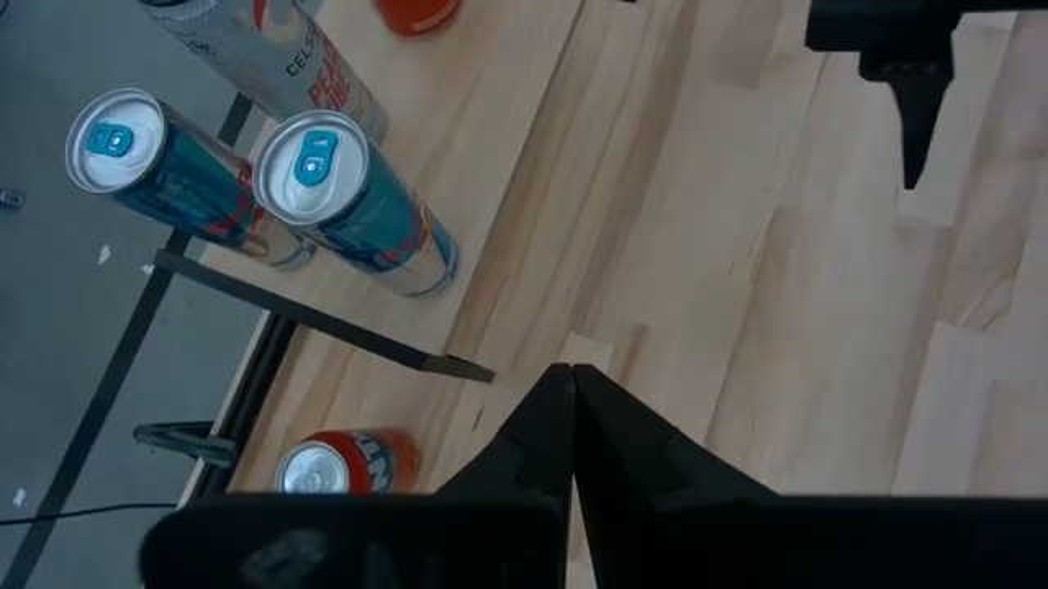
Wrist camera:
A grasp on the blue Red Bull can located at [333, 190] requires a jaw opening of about 4 cm.
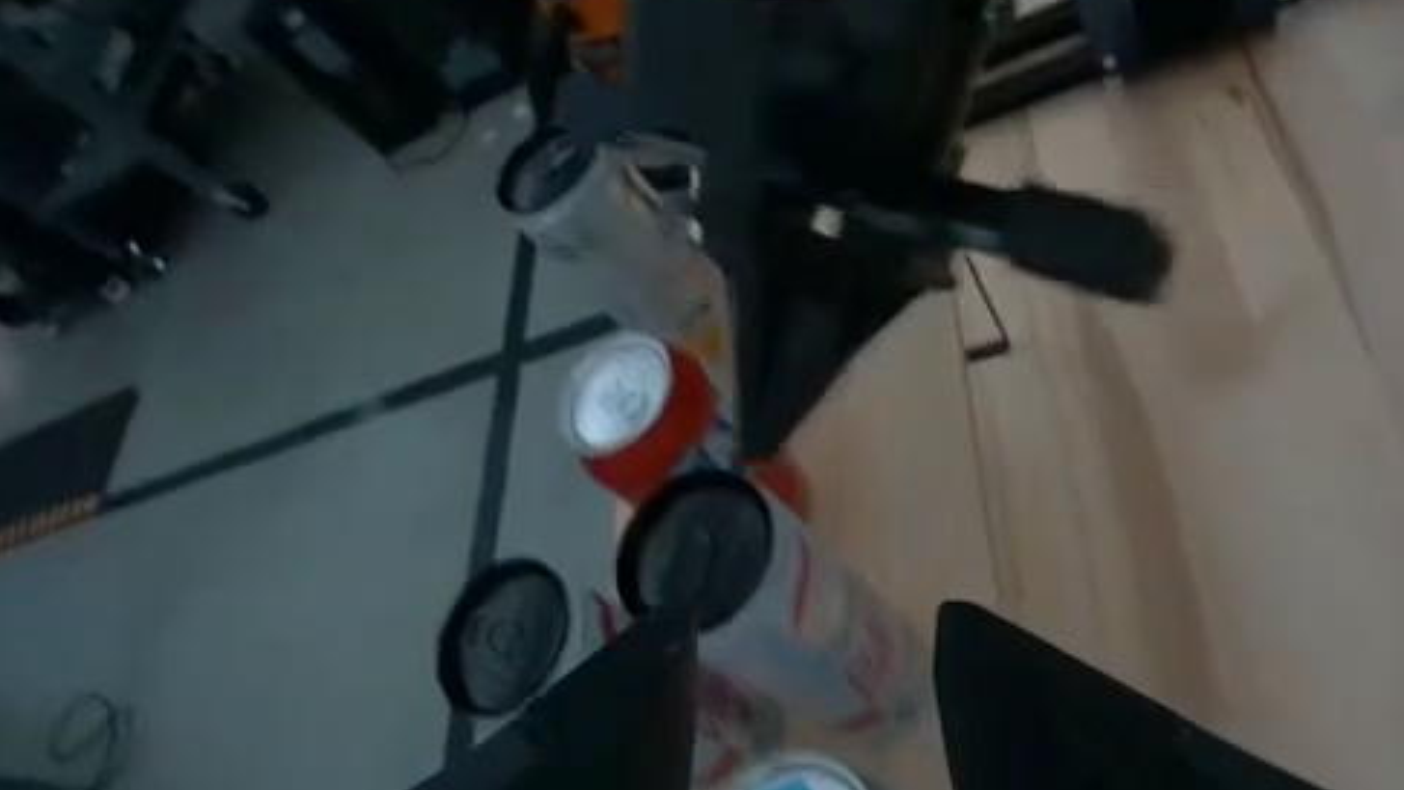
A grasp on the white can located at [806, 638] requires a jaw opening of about 5 cm.
